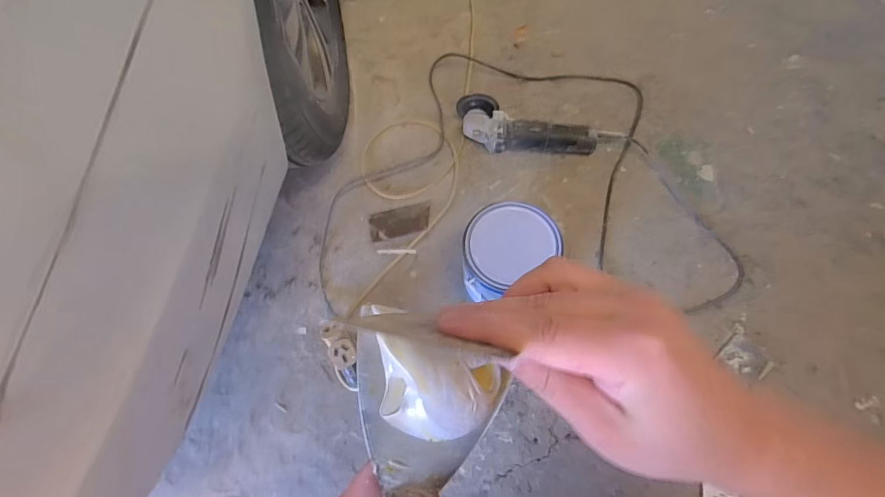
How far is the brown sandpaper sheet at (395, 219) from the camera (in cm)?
89.5
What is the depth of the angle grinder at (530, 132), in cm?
92.5
